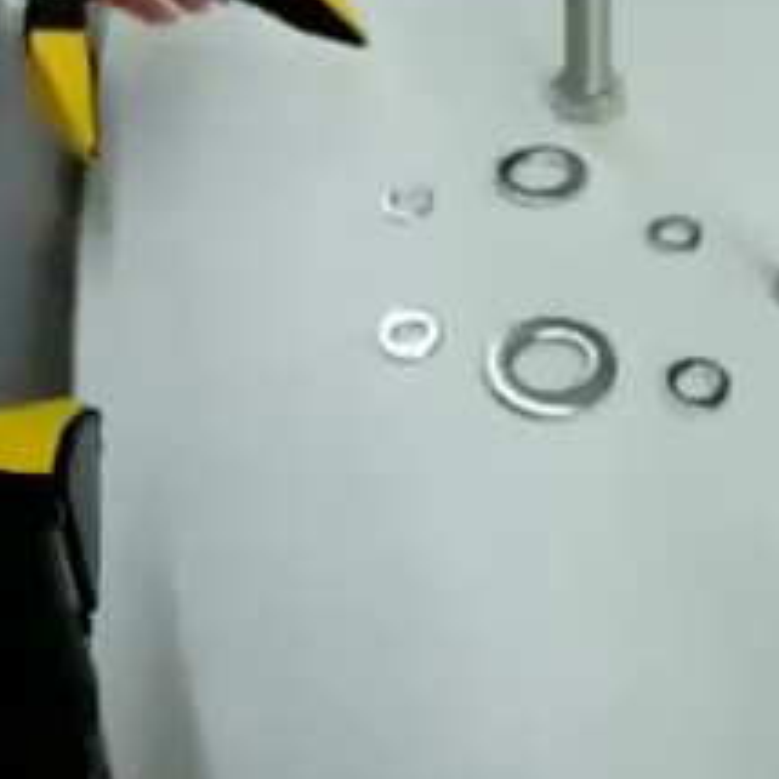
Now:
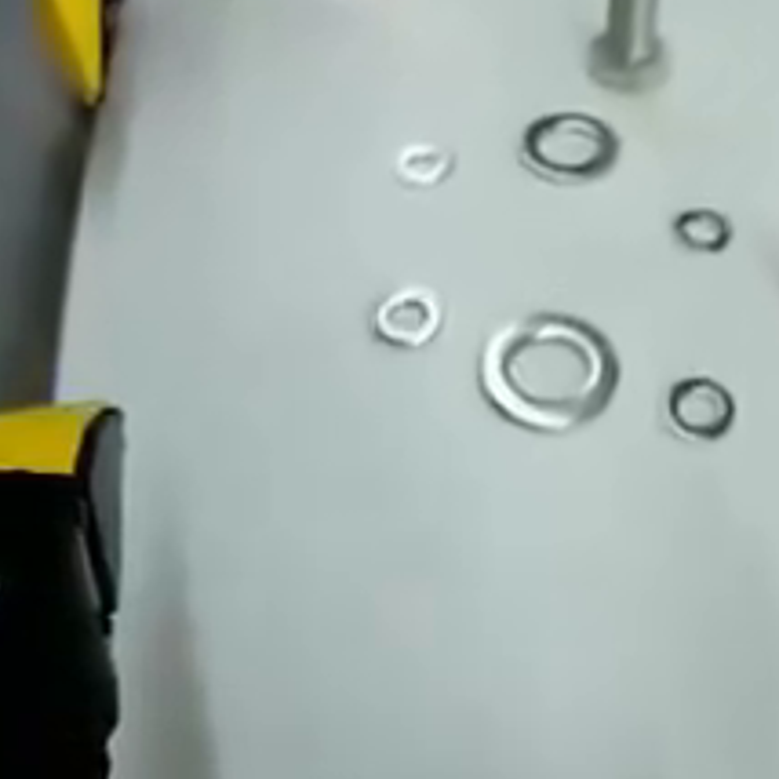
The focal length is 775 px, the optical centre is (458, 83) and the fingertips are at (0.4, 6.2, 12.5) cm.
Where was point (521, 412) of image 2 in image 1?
[525, 404]
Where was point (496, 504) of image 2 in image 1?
[504, 487]
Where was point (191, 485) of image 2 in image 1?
[180, 499]
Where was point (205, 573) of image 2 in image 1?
[196, 586]
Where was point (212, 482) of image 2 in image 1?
[207, 494]
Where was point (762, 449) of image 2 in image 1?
[760, 413]
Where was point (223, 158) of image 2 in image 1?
[213, 210]
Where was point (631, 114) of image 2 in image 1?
[596, 142]
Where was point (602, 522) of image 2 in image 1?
[616, 493]
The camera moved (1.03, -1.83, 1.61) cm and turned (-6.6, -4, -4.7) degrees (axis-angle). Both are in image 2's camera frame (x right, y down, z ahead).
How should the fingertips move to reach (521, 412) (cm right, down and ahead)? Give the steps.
Same point in image 1: (525, 404)
Lens distortion: significant, but it mostly cancels in the depth
Corrected for the turn = (525, 404) rotated by (6.6, 4, 4.7) degrees = (554, 312)
Disparity in y = 312 − 412 = -100 px
Pixels from centre = 312 − 83 = 229 px
Depth = (focal length × move down − pixels from centre × move ahead) / disparity = (775 × (-1.83) − 229 × 1.61) / (-100) = (-1418.25 − 368.69) / (-100) = -1786.94 / (-100) = 17.9 cm
Right of the camera ≈ 1.5 cm
Down from the camera ≈ 8.1 cm
Offset = (right, down, depth) − fingertips = (1.5, 8.1, 17.9) − (0.4, 6.2, 12.5) = (1.1, 1.9, 5.4) cm
If I closed now, would that point be between the fingertips? no
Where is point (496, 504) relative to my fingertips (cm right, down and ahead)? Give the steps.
Same point in image 1: (504, 487)
Lens distortion: significant, but it mostly cancels in the depth
Corrected for the turn = (504, 487) rotated by (6.6, 4, 4.7) degrees = (527, 386)
Disparity in y = 386 − 504 = -118 px
Pixels from centre = 386 − 83 = 303 px
Depth = (focal length × move down − pixels from centre × move ahead) / disparity = (775 × (-1.83) − 303 × 1.61) / (-118) = (-1418.25 − 487.83) / (-118) = -1906.08 / (-118) = 16.2 cm
Right of the camera ≈ 0.9 cm
Down from the camera ≈ 9.8 cm
Offset = (right, down, depth) − fingertips = (0.9, 9.8, 16.2) − (0.4, 6.2, 12.5) = (0.5, 3.6, 3.7) cm
If I closed now, would that point be between the fingertips? no
